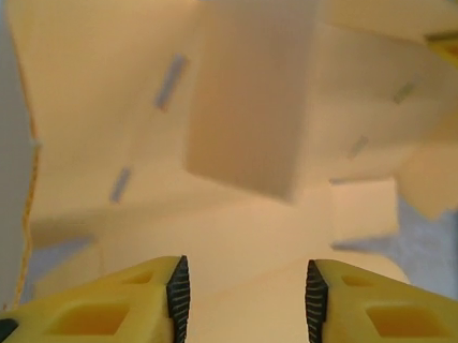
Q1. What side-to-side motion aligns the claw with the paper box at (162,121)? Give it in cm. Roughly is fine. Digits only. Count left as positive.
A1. 3

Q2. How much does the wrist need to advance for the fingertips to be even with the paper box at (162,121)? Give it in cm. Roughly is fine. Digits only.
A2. 5

